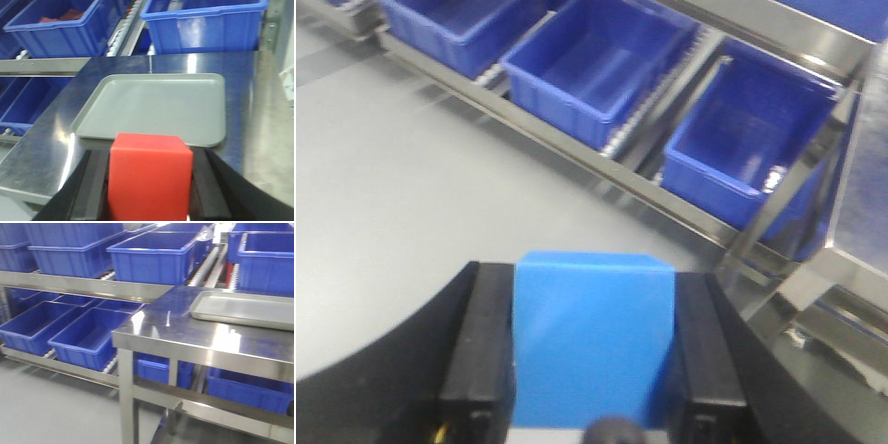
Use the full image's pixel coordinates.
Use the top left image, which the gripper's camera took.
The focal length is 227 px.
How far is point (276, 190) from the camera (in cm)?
34.7
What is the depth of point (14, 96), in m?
1.449
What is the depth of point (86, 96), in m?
0.666
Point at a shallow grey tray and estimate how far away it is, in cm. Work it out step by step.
Position in the image: (151, 106)
Edge pixels: (79, 112), (225, 109)
Apparent size = sqrt((225 - 79)^2 + (112 - 109)^2) = 146 px
True size ≈ 34.6 cm
Distance from the camera = focal length * true size / apparent size = 227 * 34.6 / 146 = 53.8 cm
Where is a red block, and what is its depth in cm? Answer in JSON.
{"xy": [149, 170], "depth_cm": 9.4}
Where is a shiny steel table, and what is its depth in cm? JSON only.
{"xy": [51, 138], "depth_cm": 55.0}
